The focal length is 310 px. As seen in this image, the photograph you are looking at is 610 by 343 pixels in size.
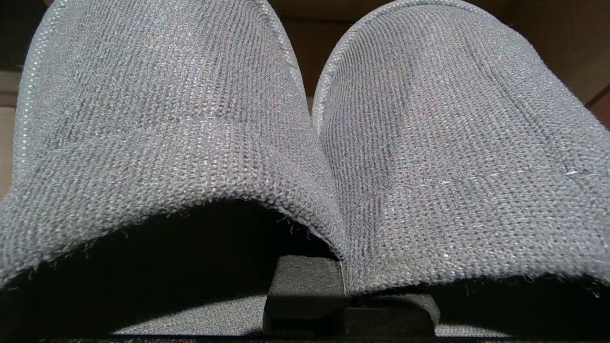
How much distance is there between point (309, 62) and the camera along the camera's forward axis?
1.01 meters
